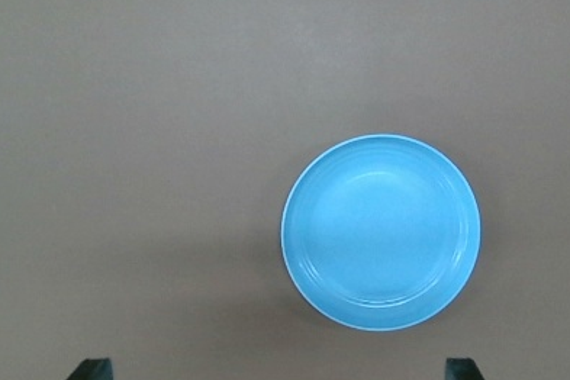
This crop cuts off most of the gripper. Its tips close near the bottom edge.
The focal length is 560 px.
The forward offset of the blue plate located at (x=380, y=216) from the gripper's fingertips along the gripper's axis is 41 cm.
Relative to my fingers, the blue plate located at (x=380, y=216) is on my right.
